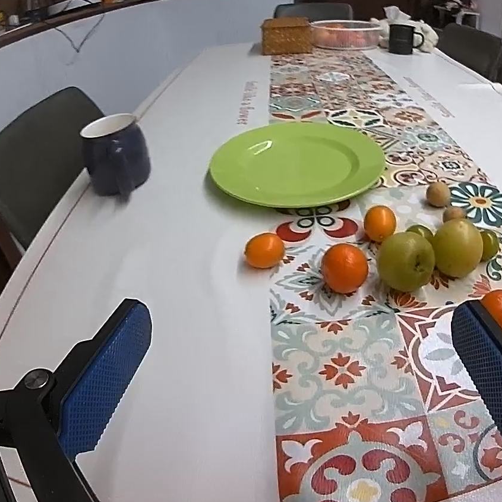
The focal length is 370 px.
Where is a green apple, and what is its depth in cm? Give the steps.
Pixel: (405, 260)
Opposite edges: (406, 231), (406, 292)
Size in the image = 292 − 231 = 61 px
Real size ≈ 4.9 cm
Distance = focal length × real size / size in the image = 370 × 4.9 / 61 = 29.7 cm
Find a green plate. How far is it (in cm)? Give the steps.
Pixel: (297, 164)
Opposite edges: (208, 165), (385, 165)
Size in the image = 385 − 208 = 177 px
Real size ≈ 21.8 cm
Distance = focal length × real size / size in the image = 370 × 21.8 / 177 = 45.6 cm
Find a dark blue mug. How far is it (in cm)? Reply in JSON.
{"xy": [116, 161], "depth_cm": 38.9}
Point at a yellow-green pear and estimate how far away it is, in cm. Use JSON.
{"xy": [458, 247], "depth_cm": 28.5}
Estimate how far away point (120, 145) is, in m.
0.405
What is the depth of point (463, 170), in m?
0.461
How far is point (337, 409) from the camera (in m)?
0.211
